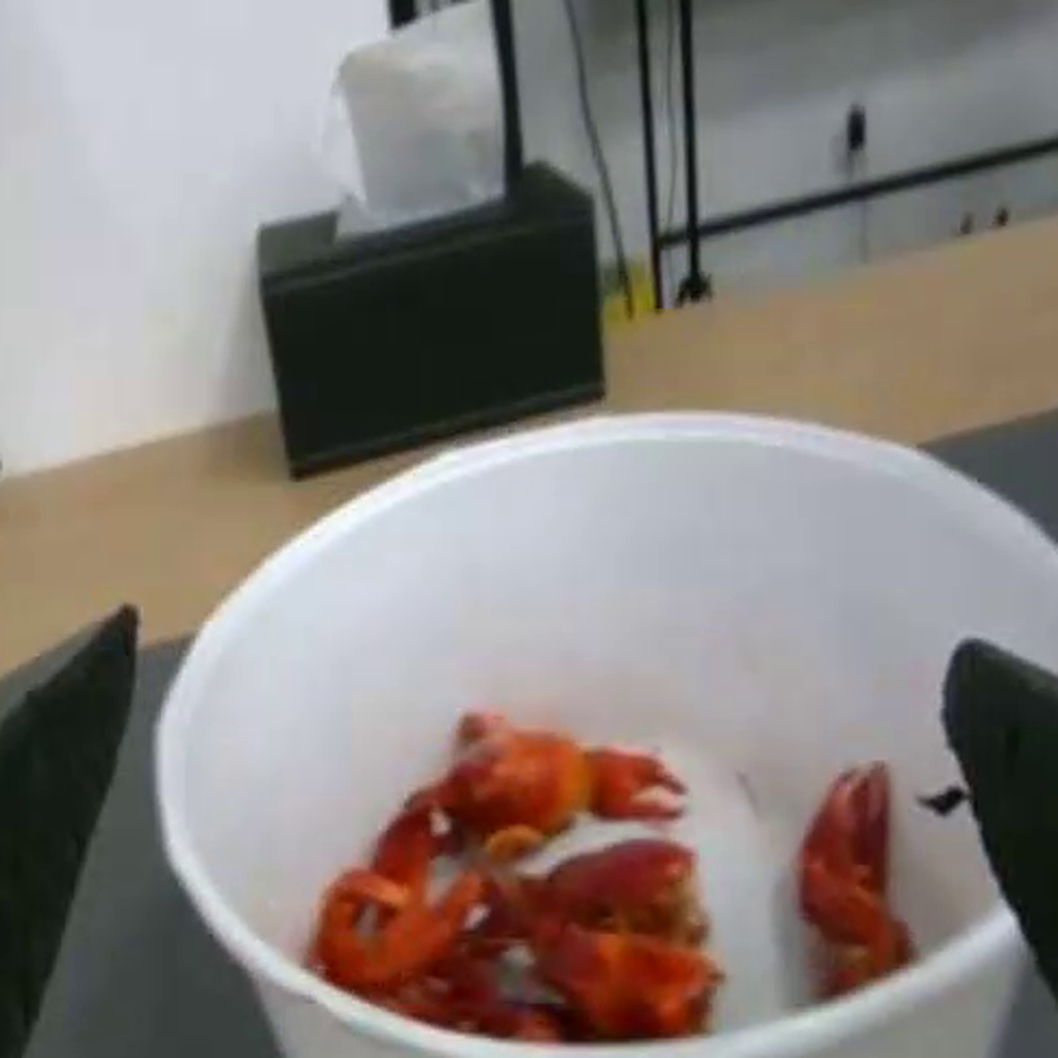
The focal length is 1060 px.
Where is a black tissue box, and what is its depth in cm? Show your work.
Pixel: (437, 329)
Opposite edges: (273, 353), (595, 281)
Span in the image = sqrt((595 - 273)**2 + (353 - 281)**2) = 330 px
Actual span ~ 19.6 cm
Distance from the camera = focal length * actual span / span in the image = 1060 * 19.6 / 330 = 63.0 cm
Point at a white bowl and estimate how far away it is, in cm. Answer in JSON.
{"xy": [735, 589], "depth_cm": 34.5}
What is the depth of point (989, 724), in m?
0.116
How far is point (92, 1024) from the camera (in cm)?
34.2
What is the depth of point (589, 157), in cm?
283.1
